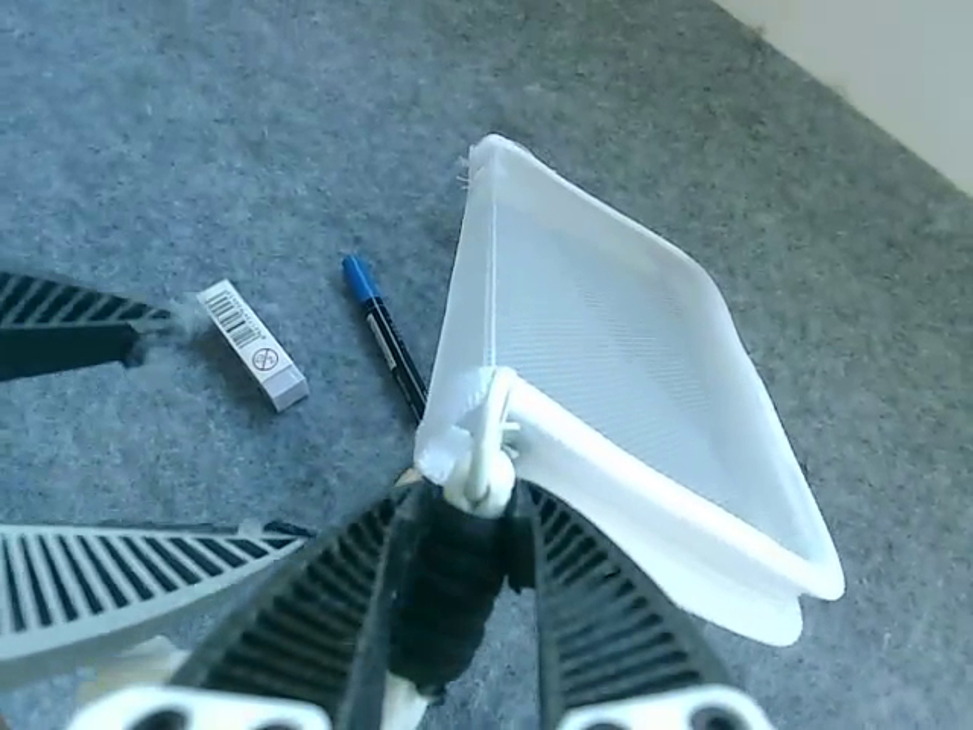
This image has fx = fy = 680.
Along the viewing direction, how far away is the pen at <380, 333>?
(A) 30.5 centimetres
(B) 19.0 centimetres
A
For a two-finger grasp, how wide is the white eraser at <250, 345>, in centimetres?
1.6 centimetres.
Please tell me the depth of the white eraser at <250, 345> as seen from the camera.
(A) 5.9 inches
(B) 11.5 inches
B
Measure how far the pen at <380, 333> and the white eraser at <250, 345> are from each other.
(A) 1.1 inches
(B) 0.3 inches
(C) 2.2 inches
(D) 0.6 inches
C
